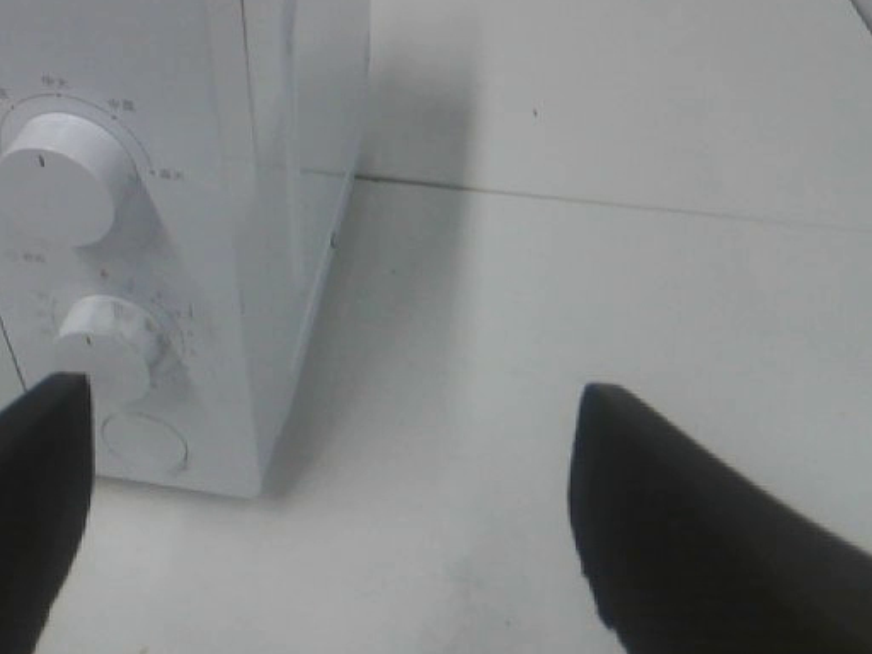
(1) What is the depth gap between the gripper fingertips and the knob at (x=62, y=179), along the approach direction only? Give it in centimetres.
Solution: Around 13.3 cm forward.
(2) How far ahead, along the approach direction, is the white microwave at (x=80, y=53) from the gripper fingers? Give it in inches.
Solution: Estimated 5.4 in.
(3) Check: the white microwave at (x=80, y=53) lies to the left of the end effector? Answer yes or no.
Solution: yes
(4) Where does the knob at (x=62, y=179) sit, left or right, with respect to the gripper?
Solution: left
